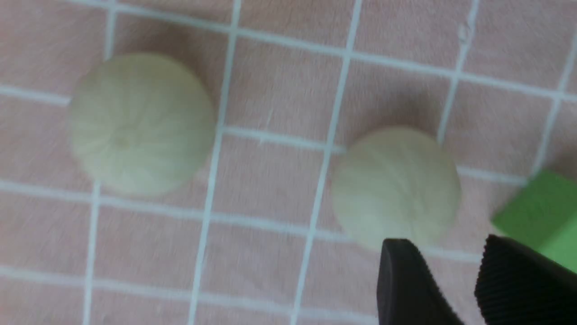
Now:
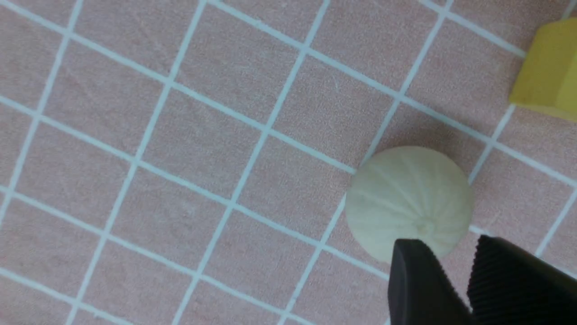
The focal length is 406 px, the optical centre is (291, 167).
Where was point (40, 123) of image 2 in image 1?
out of view
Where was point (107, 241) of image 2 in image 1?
out of view
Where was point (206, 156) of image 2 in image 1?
out of view
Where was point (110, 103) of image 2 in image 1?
out of view
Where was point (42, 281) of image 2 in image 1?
out of view
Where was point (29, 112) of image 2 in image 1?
out of view
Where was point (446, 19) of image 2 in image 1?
out of view
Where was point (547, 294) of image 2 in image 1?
on the gripper
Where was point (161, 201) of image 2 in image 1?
out of view
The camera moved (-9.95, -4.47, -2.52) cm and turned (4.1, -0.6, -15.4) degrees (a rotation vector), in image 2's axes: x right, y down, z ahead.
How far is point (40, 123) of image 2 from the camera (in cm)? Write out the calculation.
Match in image 1: out of view, so can't triangulate
Estimated depth ≈ 19.1 cm
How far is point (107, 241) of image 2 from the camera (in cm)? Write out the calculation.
Match in image 1: out of view, so can't triangulate
Estimated depth ≈ 19.9 cm
